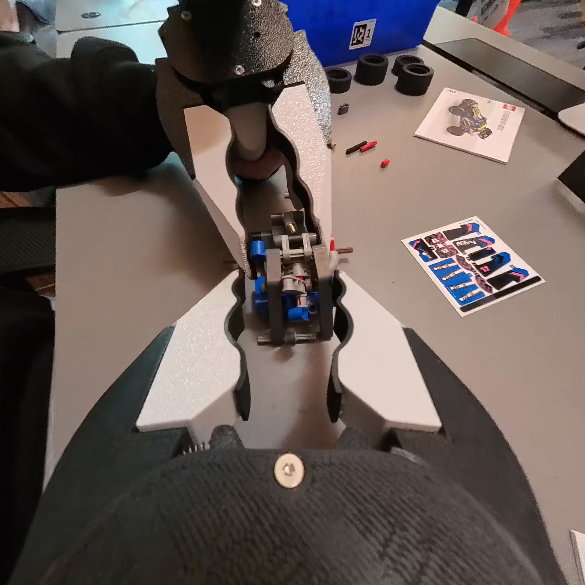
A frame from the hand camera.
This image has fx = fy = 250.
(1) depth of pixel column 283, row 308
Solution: ~0.153 m
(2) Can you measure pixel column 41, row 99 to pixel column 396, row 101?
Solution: ~0.390 m
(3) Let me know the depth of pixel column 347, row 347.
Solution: ~0.083 m
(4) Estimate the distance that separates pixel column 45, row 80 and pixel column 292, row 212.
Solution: ~0.232 m
